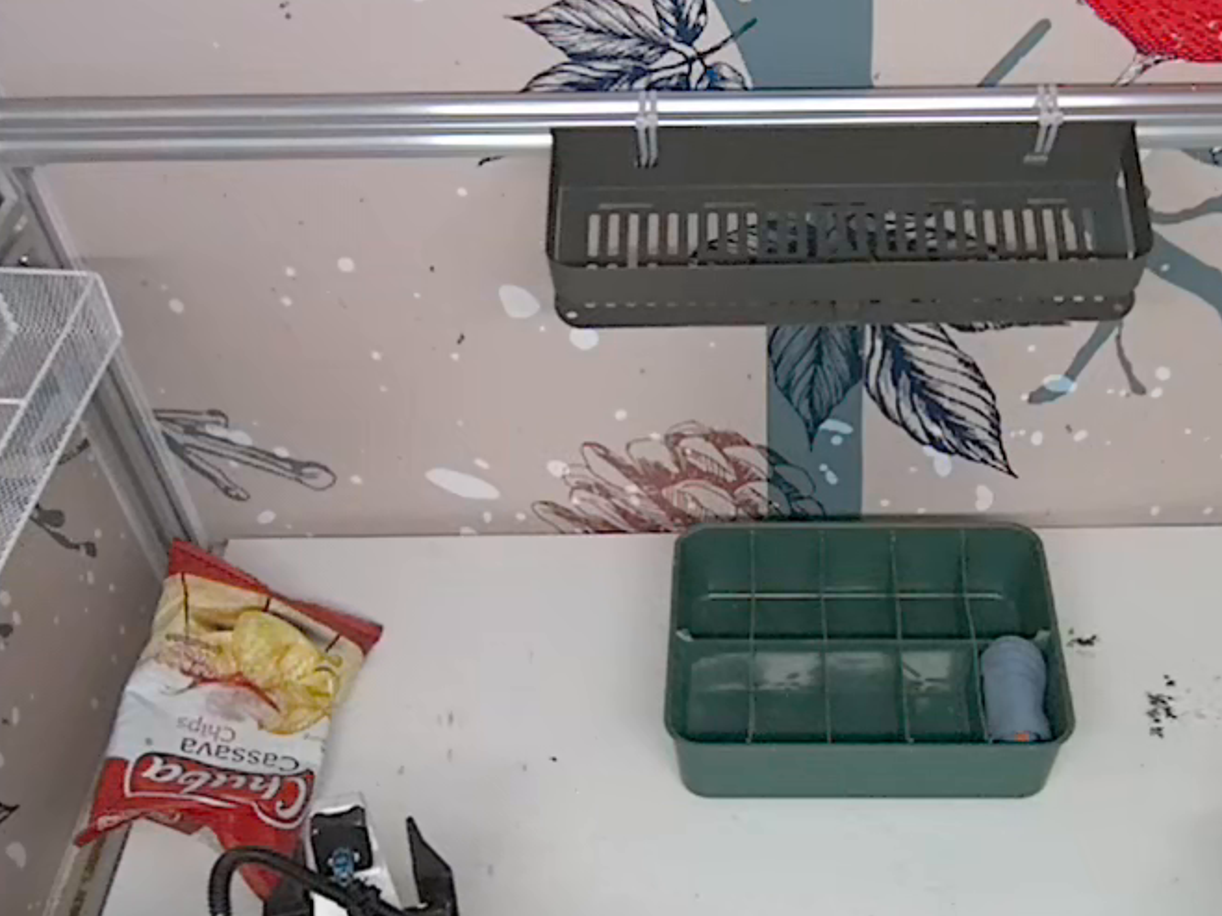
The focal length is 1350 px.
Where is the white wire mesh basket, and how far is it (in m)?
(13, 355), 0.934 m
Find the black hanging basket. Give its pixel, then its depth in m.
(653, 223), 0.953 m
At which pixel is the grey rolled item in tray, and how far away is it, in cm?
(1015, 677), 104.4 cm
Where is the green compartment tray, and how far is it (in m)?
(811, 659), 1.108 m
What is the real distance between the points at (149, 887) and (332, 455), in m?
0.410
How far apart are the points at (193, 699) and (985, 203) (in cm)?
69.4
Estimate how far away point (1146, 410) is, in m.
1.172
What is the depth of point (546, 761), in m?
1.074
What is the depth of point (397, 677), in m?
1.139
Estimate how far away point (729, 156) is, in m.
0.950
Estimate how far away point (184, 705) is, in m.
1.022
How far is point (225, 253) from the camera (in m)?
1.045
